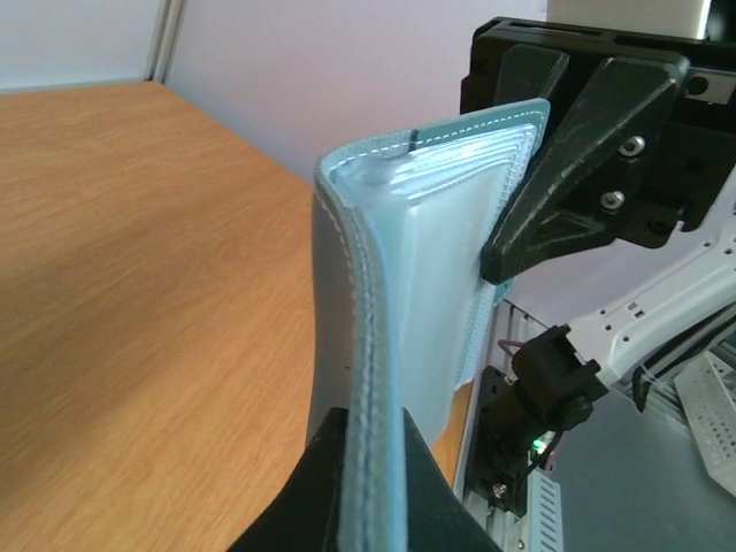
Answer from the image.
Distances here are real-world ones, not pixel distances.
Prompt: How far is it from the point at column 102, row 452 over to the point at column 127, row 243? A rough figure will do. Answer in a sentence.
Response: Going straight from the point at column 102, row 452 to the point at column 127, row 243 covers 23 centimeters.

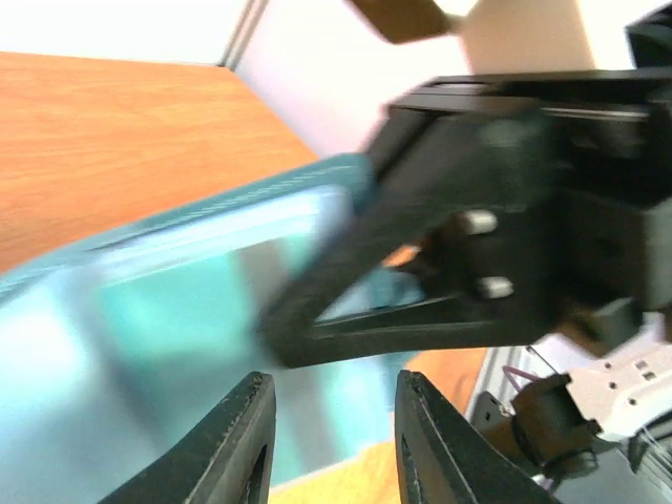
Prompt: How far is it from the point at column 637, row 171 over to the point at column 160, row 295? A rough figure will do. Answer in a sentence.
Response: Going straight from the point at column 637, row 171 to the point at column 160, row 295 covers 11 centimeters.

